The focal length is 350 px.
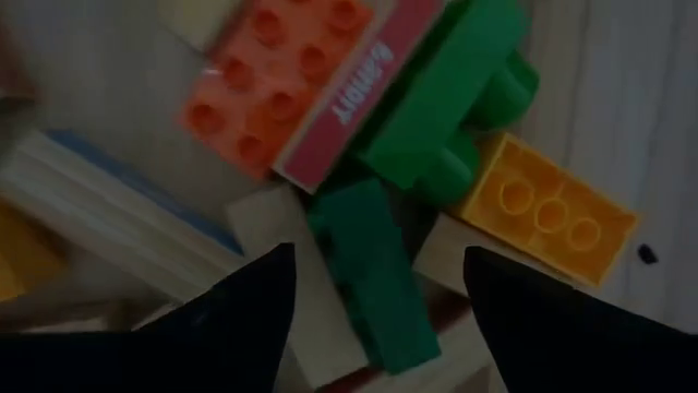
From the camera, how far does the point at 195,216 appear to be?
0.407 ft

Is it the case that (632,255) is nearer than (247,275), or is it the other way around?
(247,275)

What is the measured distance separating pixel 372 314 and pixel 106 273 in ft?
0.31

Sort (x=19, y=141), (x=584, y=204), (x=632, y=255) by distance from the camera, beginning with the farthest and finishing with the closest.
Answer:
(x=632, y=255), (x=584, y=204), (x=19, y=141)

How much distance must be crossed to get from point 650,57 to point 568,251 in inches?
3.46

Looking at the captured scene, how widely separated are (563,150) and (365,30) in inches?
3.84

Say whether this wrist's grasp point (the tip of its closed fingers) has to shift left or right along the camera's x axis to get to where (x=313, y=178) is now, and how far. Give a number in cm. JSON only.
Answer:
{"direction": "left", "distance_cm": 2.1}

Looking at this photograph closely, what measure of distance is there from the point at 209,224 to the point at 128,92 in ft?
0.17

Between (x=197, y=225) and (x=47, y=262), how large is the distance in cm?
4.9

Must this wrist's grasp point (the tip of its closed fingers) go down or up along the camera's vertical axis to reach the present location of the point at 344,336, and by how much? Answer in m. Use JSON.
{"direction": "down", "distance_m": 0.033}

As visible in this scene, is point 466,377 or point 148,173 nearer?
point 148,173

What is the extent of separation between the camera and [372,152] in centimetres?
10.3

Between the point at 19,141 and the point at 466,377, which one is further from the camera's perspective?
the point at 466,377

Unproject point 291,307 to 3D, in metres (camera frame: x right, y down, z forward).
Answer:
(-0.016, 0.031, 0.099)

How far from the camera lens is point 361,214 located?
0.363 feet

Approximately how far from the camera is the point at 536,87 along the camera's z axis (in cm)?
11.7

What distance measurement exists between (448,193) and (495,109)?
0.103 ft

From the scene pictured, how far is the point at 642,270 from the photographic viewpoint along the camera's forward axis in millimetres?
159

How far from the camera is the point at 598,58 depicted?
0.14 metres

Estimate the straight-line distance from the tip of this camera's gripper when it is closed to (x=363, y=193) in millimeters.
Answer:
21

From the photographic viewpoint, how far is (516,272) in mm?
84

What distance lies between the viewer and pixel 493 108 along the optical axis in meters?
0.12

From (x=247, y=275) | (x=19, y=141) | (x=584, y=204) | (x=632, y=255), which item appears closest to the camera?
(x=247, y=275)

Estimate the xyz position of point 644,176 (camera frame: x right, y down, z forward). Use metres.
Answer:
(0.127, -0.009, 0.151)

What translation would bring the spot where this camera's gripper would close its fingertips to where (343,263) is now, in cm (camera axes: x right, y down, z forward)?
(-1.3, 0.2, 0.4)

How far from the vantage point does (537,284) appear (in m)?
0.08

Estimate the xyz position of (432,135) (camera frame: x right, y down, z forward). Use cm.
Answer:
(2.5, -1.9, 10.6)
